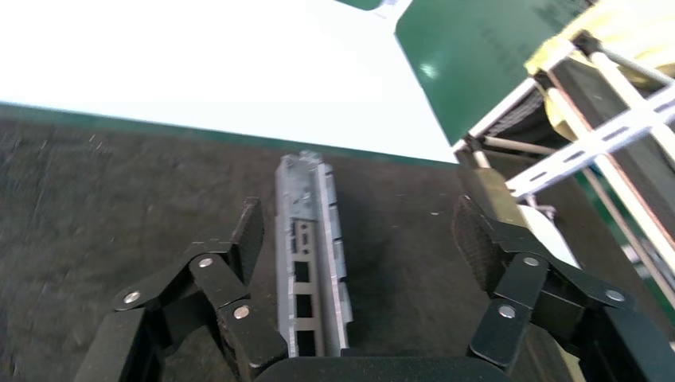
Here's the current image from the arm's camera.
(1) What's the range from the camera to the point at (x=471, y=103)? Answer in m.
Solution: 1.394 m
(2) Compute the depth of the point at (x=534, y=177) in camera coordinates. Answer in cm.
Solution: 48.3 cm
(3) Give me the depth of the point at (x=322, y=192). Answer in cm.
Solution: 23.7 cm
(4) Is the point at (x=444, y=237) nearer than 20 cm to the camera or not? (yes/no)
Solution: No
